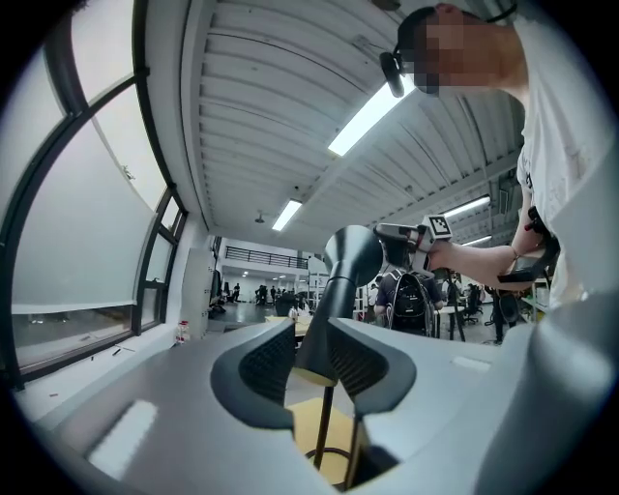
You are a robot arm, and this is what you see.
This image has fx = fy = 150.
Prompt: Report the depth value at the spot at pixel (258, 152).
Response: 1688 mm

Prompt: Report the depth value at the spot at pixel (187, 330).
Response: 1886 mm

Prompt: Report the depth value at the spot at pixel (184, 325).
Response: 1873 mm

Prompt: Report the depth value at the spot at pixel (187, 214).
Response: 2477 mm

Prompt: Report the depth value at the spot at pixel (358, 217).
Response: 3232 mm

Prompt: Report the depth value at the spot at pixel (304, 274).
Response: 5403 mm

